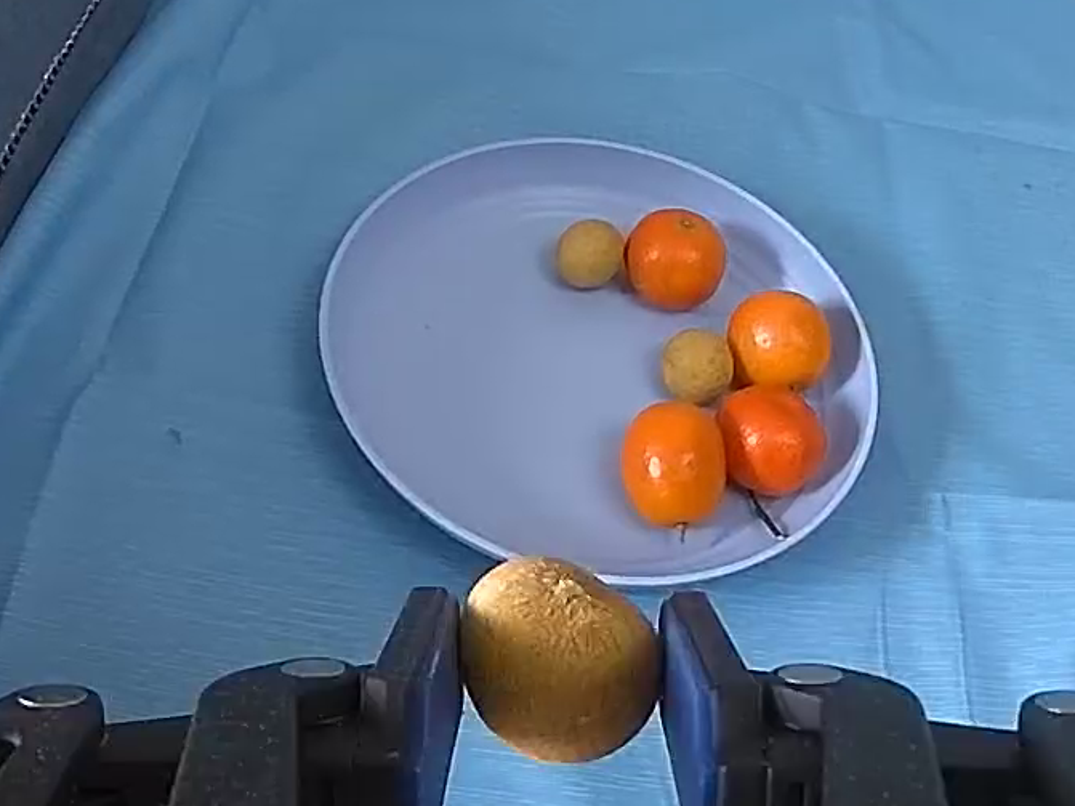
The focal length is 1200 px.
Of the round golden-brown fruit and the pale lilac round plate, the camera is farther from the pale lilac round plate.
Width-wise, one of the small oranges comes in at 0.038 meters.
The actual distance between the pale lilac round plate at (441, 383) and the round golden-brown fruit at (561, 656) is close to 0.274 meters.
